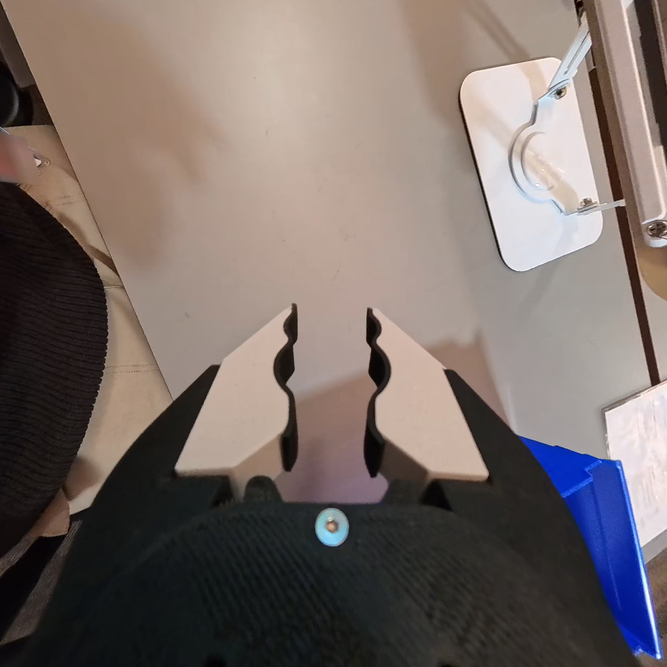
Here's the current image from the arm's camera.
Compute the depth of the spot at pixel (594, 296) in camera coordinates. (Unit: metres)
0.371 metres.
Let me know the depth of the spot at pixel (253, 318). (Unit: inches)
10.3 inches.
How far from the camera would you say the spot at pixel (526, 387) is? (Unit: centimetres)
34.8 centimetres.
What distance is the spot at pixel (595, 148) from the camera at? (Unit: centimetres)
36.2 centimetres.
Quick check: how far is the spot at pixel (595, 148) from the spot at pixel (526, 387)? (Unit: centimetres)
32.3 centimetres.
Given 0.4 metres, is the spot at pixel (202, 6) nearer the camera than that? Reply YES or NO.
YES.
